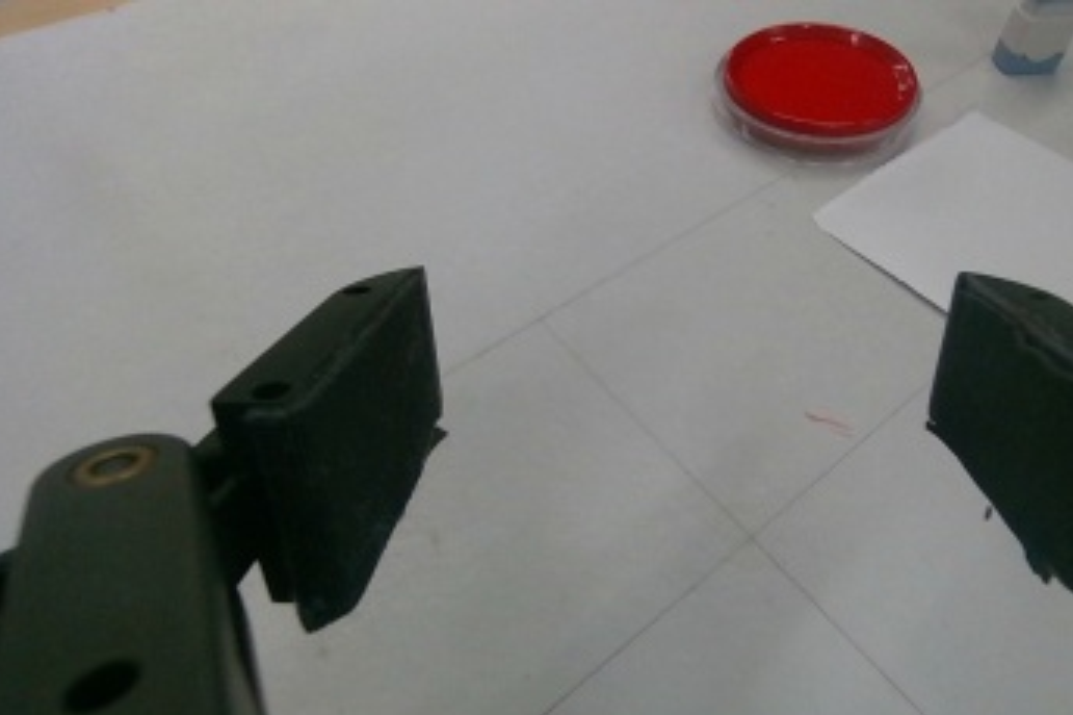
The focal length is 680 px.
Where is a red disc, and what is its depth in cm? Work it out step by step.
Position in the image: (818, 79)
Edges: (725, 79), (915, 79)
Size in pixels = 915 - 725 = 190 px
True size ≈ 7.4 cm
Distance = focal length · true size / size in pixels = 680 · 7.4 / 190 = 26.5 cm
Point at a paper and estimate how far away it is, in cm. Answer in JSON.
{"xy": [980, 204], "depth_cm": 23.8}
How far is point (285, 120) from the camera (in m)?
0.264
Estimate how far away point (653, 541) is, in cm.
16.2
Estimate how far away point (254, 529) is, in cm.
7.6
